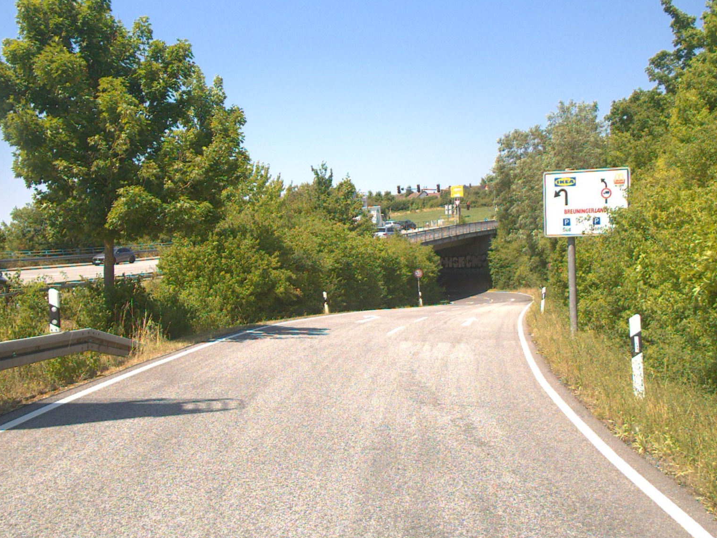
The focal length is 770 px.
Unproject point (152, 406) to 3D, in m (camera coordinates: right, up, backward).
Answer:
(-2.20, -1.40, -8.14)

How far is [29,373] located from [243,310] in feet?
52.2

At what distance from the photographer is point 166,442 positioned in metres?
6.59

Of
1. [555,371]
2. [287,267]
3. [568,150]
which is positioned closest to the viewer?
[555,371]

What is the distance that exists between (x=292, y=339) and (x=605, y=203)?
26.7 ft

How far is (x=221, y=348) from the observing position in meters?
13.9

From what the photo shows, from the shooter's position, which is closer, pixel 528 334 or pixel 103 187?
pixel 103 187

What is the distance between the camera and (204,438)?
6.78 metres

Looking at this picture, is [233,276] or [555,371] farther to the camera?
[233,276]

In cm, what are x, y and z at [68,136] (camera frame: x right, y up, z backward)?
(-568, 247, -1492)

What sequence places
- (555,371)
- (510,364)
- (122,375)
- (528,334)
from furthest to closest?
(528,334), (510,364), (555,371), (122,375)

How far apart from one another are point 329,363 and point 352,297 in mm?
25070

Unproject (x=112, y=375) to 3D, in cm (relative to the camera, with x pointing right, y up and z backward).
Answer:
(-329, -136, -1021)

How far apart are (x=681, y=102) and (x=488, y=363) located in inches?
519

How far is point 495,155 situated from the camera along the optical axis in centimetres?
5540

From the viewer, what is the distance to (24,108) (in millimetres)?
14575

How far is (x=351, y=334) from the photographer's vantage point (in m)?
17.8

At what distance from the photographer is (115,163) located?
14612 mm

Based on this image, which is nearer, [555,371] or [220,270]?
[555,371]

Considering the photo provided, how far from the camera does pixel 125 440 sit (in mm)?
6615

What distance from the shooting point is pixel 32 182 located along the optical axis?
16.2 m

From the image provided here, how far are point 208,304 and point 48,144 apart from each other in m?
8.80

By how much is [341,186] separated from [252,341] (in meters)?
34.4
